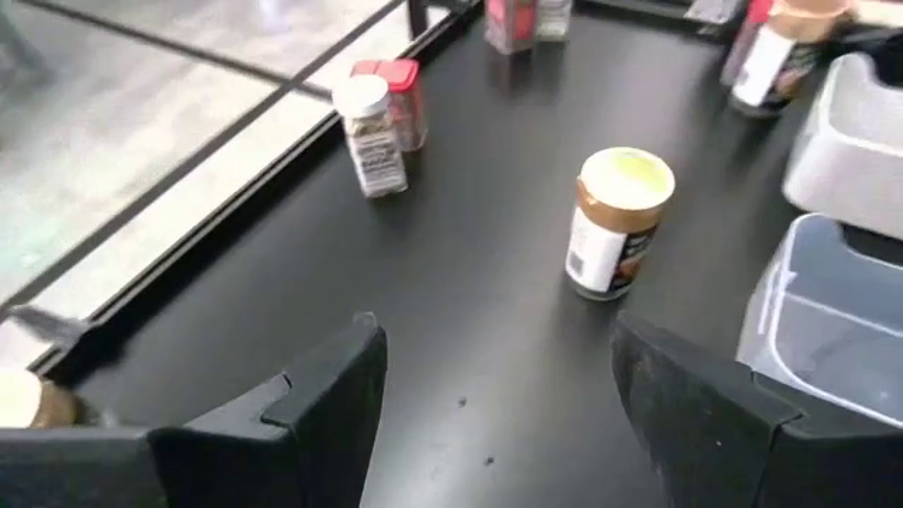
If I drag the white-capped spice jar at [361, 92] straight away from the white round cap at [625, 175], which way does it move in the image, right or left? left
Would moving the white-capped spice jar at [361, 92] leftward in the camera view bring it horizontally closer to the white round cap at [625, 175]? no
